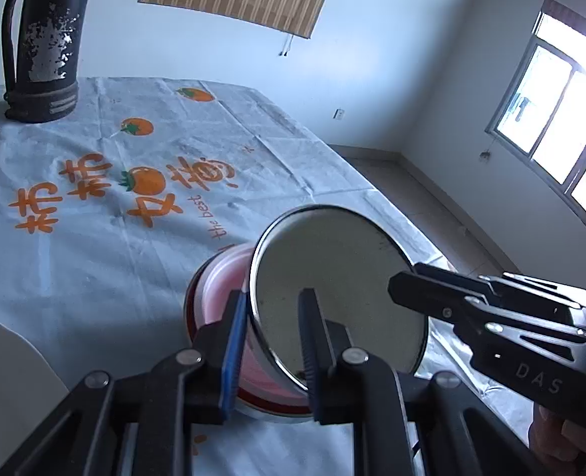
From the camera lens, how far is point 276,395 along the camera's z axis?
141mm

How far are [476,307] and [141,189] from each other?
1.052 feet

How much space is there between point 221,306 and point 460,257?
262.2 cm

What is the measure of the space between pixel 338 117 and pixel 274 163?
224.8 centimetres

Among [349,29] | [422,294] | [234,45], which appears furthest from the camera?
[349,29]

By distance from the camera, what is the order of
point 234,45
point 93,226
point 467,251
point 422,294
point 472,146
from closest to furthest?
point 422,294
point 93,226
point 234,45
point 467,251
point 472,146

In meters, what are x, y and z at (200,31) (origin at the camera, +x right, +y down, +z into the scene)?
(-0.516, -1.183, 1.406)

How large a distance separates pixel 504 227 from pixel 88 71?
141.53 inches

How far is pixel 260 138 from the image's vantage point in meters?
0.515

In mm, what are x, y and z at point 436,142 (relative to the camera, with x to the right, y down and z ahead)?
(1591, -1021, 2982)

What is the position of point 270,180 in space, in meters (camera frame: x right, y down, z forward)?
(-0.031, -0.079, 0.418)

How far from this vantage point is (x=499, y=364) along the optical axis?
0.088m

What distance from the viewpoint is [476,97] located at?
252.7 cm

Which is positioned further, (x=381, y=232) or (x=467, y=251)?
(x=467, y=251)

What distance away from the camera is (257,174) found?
1.364 feet

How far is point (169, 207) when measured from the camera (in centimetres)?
30.2

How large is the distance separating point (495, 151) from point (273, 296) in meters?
3.255

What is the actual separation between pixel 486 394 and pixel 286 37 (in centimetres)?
209.4

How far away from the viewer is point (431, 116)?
2964mm

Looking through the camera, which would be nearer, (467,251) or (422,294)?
(422,294)

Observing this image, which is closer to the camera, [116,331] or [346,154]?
[116,331]

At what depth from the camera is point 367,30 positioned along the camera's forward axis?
1946mm

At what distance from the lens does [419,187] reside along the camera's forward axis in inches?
122.85
